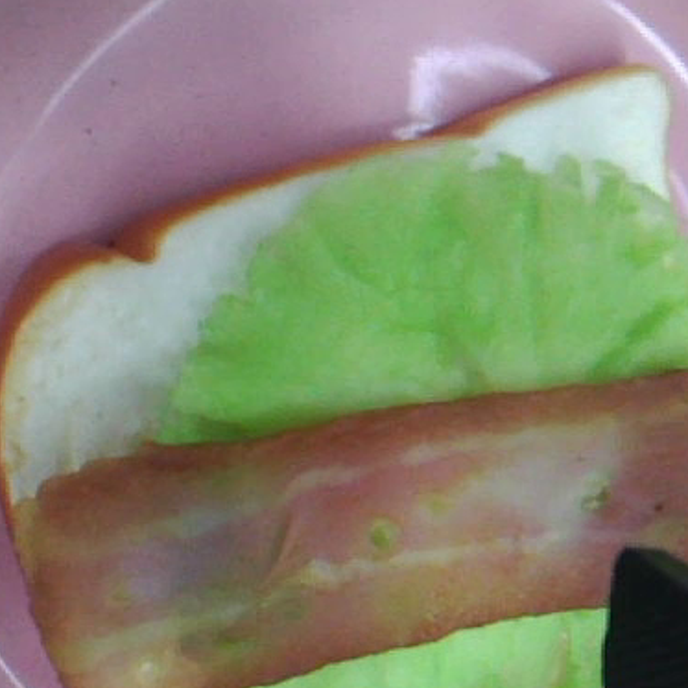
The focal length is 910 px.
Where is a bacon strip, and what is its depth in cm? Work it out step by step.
Location: (200, 572)
Edge pixels: (357, 416), (403, 644)
Apparent span = √((403 − 357)² + (644 − 416)²) = 233 px
Physical span ≈ 4.0 cm
Distance from the camera = focal length × physical span ÷ apparent span = 910 × 4.0 ÷ 233 = 15.6 cm
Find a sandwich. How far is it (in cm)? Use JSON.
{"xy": [338, 430], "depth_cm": 15.4}
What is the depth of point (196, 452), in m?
0.146
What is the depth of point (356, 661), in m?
0.165
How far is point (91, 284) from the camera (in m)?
0.150
